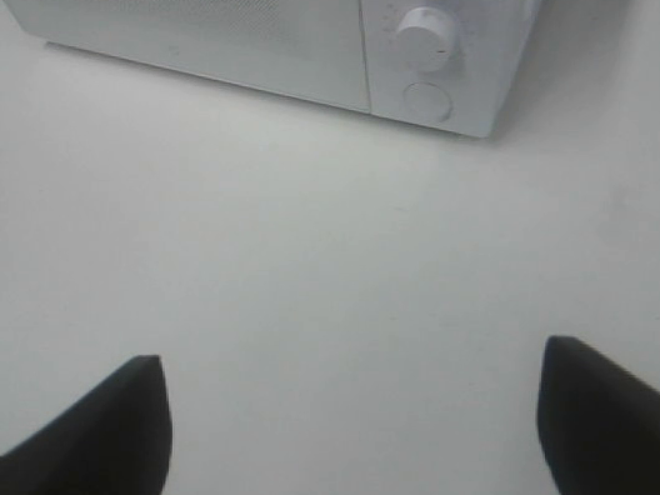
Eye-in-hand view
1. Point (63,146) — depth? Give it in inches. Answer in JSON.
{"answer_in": 20.9}
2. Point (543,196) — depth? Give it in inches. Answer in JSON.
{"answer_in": 17.5}
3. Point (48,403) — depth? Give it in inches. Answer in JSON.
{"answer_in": 16.6}
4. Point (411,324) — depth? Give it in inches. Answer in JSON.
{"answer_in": 16.2}
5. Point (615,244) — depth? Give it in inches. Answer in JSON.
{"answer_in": 16.5}
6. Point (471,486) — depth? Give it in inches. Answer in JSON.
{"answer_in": 14.1}
